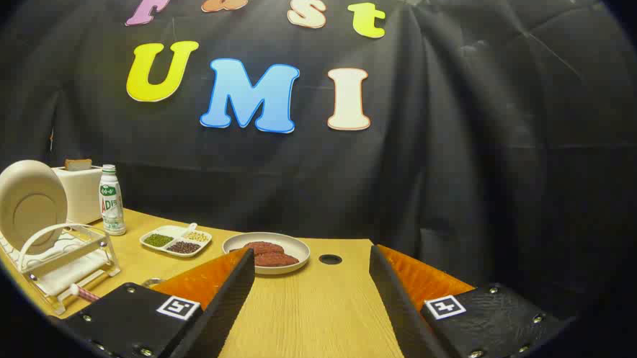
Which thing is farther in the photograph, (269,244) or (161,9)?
(161,9)

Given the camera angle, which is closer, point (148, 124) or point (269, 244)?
point (269, 244)

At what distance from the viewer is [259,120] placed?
2.607 feet

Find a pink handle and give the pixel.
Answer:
[84,292]

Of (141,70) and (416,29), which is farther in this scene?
(416,29)

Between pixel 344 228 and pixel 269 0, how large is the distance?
3.878 ft

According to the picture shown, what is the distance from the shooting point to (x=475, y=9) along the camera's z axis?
1.761 ft

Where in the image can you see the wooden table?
(310, 336)

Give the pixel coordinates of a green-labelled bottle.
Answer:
[111, 199]

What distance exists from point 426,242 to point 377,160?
396 millimetres

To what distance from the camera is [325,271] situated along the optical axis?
0.443m

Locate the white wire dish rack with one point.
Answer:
(65, 257)

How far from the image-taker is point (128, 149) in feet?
2.219

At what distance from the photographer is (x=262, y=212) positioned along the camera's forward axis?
808 mm

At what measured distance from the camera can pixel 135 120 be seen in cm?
67.4

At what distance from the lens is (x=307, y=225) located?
829 millimetres

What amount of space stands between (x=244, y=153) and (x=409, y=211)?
0.652 meters

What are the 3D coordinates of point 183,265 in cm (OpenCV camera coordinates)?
(-26.3, 20.3, 38.2)

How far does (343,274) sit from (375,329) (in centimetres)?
18.4

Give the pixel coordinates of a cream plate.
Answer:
[30,203]

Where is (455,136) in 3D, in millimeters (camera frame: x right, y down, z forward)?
(496, -165, 735)

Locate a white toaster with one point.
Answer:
(81, 191)

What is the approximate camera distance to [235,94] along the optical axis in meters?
0.769
